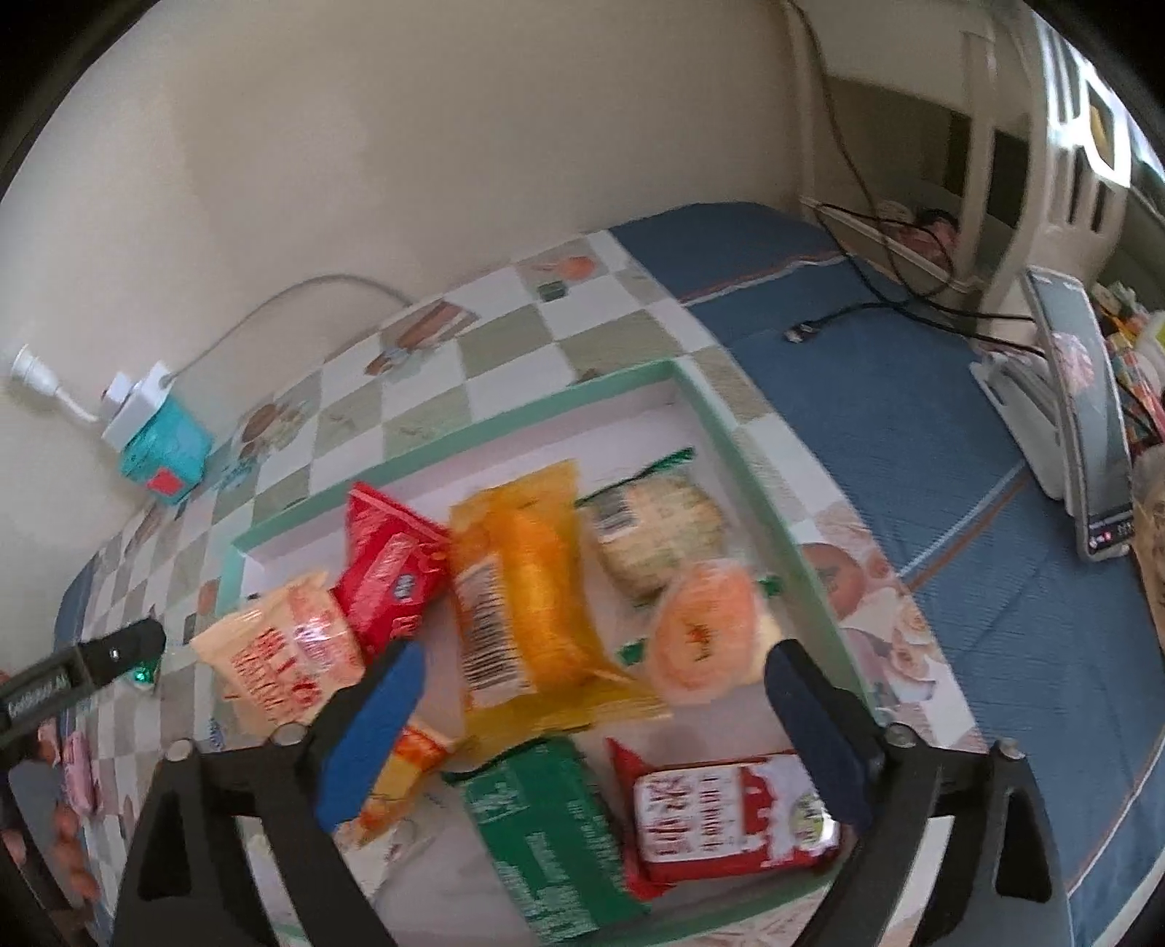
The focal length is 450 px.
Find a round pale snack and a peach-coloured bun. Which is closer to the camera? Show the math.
Round pale snack: at (660, 532), depth ≈ 17.2 cm
Peach-coloured bun: at (703, 627), depth ≈ 13.5 cm
Comparison: 13.5 < 17.2
Answer: peach-coloured bun
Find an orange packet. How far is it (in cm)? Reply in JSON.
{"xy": [525, 583], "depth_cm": 14.8}
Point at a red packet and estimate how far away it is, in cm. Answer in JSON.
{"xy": [390, 565], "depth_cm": 17.6}
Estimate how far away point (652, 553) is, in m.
0.17
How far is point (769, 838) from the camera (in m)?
0.10
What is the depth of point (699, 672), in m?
0.13
